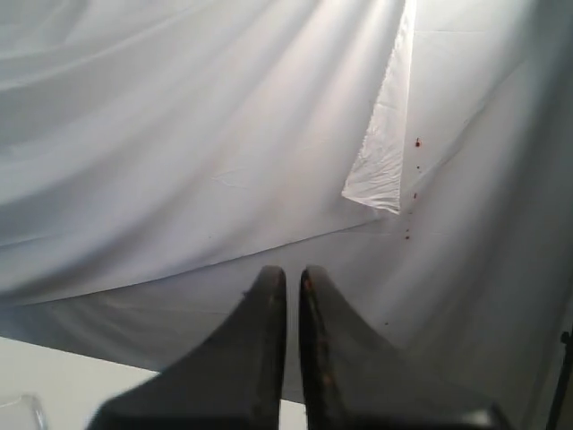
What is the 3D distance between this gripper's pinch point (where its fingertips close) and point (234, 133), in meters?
1.130

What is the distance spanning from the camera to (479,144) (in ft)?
4.249

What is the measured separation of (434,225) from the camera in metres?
1.311

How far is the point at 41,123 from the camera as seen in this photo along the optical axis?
3.888 ft

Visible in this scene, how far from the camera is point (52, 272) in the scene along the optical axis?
1.245 metres

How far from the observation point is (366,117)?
125.7 cm

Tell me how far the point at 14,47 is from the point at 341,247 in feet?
3.352

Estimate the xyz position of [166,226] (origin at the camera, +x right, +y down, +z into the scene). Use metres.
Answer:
(-0.342, 0.083, 1.250)

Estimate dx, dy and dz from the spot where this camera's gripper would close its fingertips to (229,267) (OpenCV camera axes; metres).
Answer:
(-0.168, 0.171, 1.163)

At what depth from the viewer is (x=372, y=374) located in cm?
6.6

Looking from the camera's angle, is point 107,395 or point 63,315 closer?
point 107,395

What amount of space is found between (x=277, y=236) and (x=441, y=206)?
0.492 meters

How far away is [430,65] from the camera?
126.1 cm

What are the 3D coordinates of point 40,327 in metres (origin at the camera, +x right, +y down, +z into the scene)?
(-0.715, 0.379, 1.295)

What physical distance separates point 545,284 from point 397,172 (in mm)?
554

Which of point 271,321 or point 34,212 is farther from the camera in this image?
point 34,212

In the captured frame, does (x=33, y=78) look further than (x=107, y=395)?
Yes

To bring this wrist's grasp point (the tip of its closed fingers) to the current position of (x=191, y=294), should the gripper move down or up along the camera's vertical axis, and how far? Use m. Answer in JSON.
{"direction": "down", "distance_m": 0.251}

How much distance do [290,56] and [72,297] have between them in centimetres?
92.4

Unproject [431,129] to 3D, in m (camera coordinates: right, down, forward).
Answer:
(0.417, -0.195, 1.282)

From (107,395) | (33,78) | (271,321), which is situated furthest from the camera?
(33,78)

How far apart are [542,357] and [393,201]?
673mm

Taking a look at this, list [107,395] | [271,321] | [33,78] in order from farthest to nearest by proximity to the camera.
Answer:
1. [33,78]
2. [107,395]
3. [271,321]

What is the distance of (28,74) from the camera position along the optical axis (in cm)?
115.1

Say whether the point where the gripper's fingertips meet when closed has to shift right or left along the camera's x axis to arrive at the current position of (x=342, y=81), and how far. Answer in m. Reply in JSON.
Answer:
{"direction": "right", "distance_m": 0.153}

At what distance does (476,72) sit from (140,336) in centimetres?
124.0

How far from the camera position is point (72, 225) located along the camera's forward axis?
1.226m
